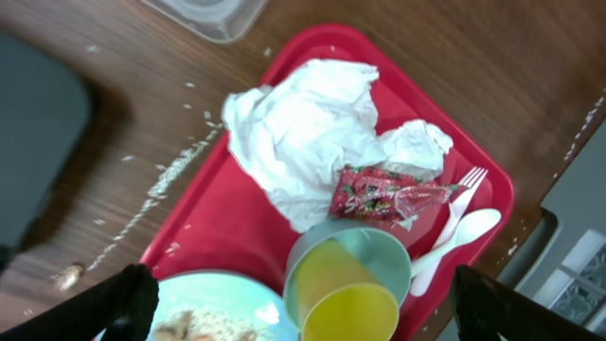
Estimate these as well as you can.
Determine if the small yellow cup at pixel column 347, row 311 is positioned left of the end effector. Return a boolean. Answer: False
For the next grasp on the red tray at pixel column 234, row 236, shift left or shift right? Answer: left
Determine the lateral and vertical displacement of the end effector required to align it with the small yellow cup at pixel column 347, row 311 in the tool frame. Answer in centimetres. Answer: right by 3.8 and down by 14.2
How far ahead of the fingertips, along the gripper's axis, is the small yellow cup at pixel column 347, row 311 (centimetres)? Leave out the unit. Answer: 10.5
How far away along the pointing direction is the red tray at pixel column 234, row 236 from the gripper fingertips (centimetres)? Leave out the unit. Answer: 15.6
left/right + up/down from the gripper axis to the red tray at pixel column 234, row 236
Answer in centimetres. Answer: left by 6.2 and down by 10.6
